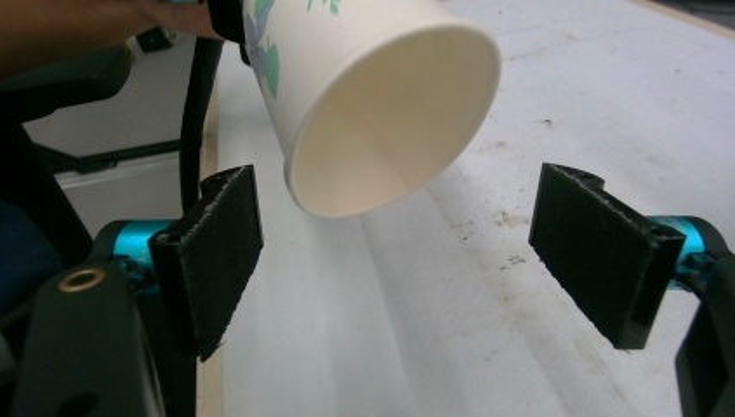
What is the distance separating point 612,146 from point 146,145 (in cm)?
140.2

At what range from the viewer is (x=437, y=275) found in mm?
207

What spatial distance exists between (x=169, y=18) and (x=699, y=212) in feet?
1.147

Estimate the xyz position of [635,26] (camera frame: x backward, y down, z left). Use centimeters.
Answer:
(-41.2, -19.9, -29.3)

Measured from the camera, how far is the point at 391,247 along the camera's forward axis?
222 millimetres

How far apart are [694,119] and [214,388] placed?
37.2 cm

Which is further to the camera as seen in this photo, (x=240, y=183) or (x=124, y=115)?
(x=124, y=115)

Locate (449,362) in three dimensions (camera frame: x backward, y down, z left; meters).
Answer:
(-0.173, 0.071, -0.037)

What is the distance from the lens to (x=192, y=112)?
34.5 centimetres

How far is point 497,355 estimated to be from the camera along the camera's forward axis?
0.174 m

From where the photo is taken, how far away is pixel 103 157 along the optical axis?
1254 mm

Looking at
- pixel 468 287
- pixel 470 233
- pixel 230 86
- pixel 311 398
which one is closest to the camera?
pixel 311 398

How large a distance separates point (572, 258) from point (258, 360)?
0.488 feet

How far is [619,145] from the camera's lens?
0.272m

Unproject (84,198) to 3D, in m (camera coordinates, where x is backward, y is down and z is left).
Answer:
(-1.162, -0.030, 0.880)

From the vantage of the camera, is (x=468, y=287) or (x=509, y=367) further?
(x=468, y=287)

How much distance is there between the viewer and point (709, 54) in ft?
1.164

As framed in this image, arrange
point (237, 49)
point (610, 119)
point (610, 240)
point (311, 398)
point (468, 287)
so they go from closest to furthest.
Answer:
point (610, 240)
point (311, 398)
point (468, 287)
point (610, 119)
point (237, 49)

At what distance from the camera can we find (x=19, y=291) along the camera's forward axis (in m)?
0.230

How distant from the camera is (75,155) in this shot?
129.1 centimetres

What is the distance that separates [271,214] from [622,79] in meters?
0.328

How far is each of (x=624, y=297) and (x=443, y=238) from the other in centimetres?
14.9

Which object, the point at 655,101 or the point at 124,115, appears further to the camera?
the point at 124,115
